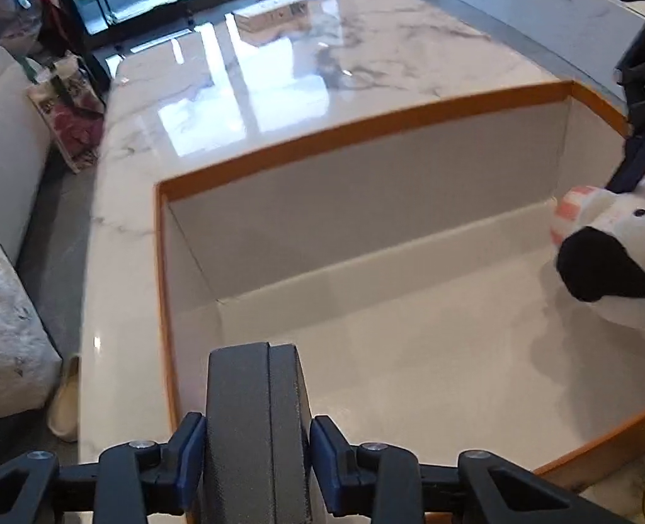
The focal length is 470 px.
Looking at this photo, is point column 494, row 378 or point column 14, row 7 farther from where the picture was taken?
=> point column 14, row 7
Give an estimate of the distance between point column 307, row 129 and point column 56, row 267. In metres, please.
=> 0.840
Checking: how far is point column 14, row 7 from point column 593, row 432 (metres)?
=> 2.038
Which lies at the greater depth: point column 56, row 267 or point column 593, row 432?
=> point column 56, row 267
Depth reading at point column 307, row 129 (metres)?
=> 0.491
Q: distance between point column 494, row 378 and point column 48, row 26 (metres)?
=> 1.910
Along the viewing direction, how far away is point column 48, row 26 (metres)?
=> 1.429
What distance is point column 128, row 341 from the camera at (metres)?
=> 0.330
